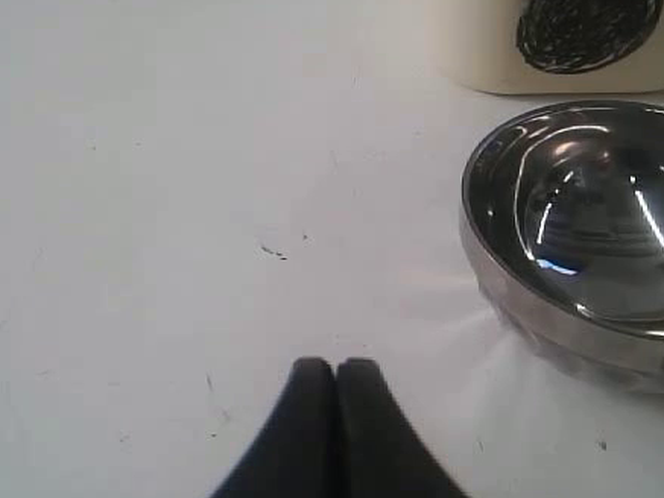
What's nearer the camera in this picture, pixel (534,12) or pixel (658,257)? pixel (658,257)
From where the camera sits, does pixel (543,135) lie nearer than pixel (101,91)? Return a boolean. true
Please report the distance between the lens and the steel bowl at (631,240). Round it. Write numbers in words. twenty-six centimetres
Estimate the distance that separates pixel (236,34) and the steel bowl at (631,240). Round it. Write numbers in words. twenty-nine centimetres
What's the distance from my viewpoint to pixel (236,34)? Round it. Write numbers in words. forty-six centimetres
